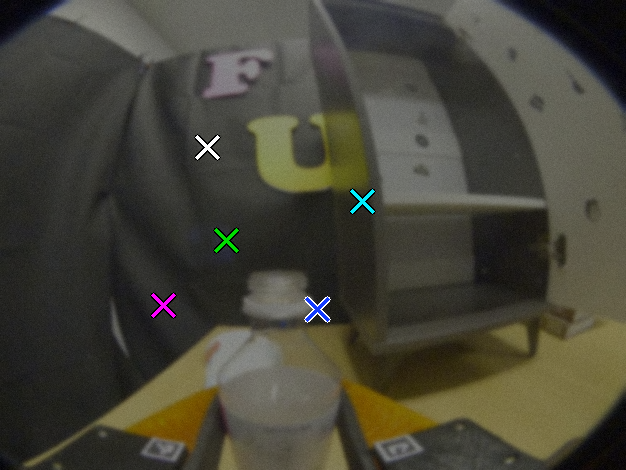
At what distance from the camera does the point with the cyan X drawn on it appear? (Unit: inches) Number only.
16
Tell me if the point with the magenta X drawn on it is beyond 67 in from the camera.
No
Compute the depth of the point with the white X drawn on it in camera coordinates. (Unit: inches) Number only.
36
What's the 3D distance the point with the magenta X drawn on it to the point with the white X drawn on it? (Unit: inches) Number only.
28
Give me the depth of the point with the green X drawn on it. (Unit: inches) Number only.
35
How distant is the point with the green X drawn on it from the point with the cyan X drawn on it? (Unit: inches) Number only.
24
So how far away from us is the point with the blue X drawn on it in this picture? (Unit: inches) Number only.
35
